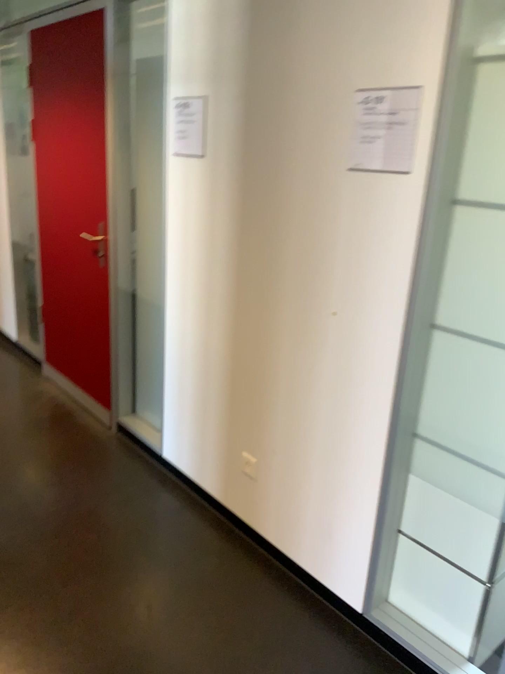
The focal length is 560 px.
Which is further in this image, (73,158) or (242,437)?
(73,158)

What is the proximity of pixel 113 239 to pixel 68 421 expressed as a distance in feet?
3.46

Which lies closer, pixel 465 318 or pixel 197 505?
pixel 465 318

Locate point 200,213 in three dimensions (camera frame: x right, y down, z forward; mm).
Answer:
(-208, -469, 2275)

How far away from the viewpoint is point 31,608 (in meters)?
1.87

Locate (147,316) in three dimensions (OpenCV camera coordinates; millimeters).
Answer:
(-535, -70, 2893)

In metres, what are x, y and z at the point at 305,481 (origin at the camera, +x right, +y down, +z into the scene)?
(0.19, 0.54, 2.02)

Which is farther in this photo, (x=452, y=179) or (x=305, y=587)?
(x=305, y=587)

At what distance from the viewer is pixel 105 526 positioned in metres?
2.30

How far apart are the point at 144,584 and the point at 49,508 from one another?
0.62 m

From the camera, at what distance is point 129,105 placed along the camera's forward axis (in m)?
2.66

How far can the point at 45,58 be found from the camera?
3148 millimetres

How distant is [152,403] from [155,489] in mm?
576

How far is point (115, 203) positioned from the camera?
9.10ft

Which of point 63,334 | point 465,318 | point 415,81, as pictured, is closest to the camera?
point 415,81

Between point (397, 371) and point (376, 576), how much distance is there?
2.41 ft

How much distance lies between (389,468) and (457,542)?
292mm

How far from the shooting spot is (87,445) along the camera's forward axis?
2902mm

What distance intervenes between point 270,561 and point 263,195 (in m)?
1.38

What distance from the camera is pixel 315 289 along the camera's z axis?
6.02 ft

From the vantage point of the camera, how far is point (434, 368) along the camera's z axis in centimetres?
165

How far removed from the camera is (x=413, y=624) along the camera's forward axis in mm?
1819

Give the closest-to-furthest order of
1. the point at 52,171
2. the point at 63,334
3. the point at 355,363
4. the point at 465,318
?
the point at 465,318 → the point at 355,363 → the point at 52,171 → the point at 63,334
